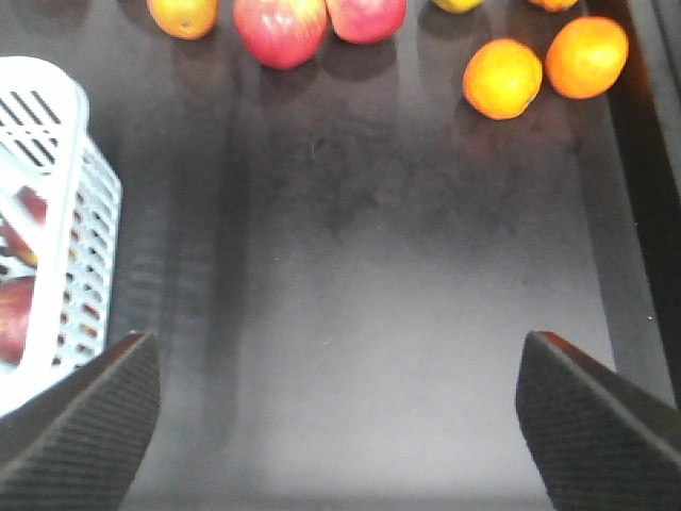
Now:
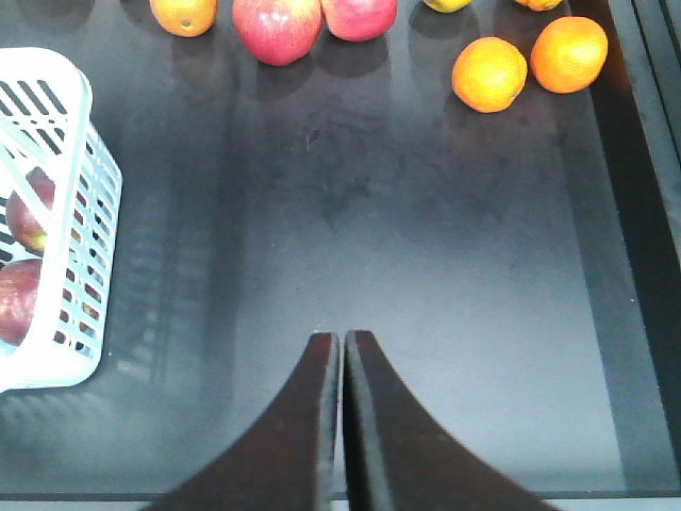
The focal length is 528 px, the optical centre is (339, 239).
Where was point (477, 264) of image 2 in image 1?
[488, 279]
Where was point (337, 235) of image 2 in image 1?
[343, 248]
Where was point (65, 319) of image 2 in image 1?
[61, 343]
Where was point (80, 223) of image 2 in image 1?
[75, 240]
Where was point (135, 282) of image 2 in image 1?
[135, 297]
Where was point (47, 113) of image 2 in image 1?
[41, 123]
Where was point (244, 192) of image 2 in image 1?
[246, 202]
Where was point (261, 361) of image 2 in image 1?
[264, 380]
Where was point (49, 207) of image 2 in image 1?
[41, 226]
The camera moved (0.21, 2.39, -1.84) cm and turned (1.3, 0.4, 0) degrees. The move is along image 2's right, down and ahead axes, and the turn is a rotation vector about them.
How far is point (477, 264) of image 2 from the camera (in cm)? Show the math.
Match in image 1: (488, 279)
Lens distortion: small
Corrected for the turn = (488, 279) rotated by (-1.3, -0.4, 0) degrees = (484, 291)
Disparity in y = 291 - 264 = 27 px
Pixels from centre = 291 - 239 = 52 px
Depth = (focal length * move down - pixels from centre * move ahead) / disparity = (528 * 2.39 - 52 * (-1.84)) / 27 = (1261.92 - (-95.68)) / 27 = 1357.6 / 27 = 50.3 cm
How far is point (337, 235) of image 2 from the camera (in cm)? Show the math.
Match in image 1: (343, 248)
Lens distortion: small
Corrected for the turn = (343, 248) rotated by (-1.3, -0.4, 0) degrees = (339, 260)
Disparity in y = 260 - 235 = 25 px
Pixels from centre = 260 - 239 = 21 px
Depth = (focal length * move down - pixels from centre * move ahead) / disparity = (528 * 2.39 - 21 * (-1.84)) / 25 = (1261.92 - (-38.64)) / 25 = 1300.56 / 25 = 52.0 cm
